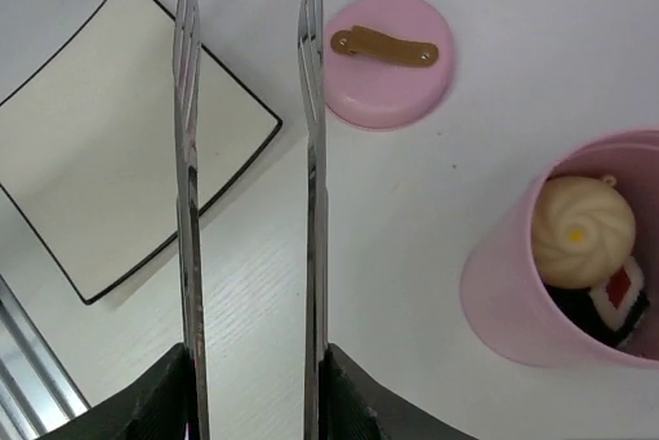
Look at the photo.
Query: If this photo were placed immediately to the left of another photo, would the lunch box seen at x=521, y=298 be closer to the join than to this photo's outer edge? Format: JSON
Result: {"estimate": "yes"}
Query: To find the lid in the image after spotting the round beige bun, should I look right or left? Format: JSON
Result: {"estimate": "left"}
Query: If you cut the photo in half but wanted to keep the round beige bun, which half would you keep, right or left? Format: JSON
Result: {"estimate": "right"}
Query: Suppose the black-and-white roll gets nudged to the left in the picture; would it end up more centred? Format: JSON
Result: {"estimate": "yes"}
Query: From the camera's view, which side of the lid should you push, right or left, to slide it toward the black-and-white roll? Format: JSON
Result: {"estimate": "left"}
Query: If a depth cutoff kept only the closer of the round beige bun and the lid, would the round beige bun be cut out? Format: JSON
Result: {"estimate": "no"}
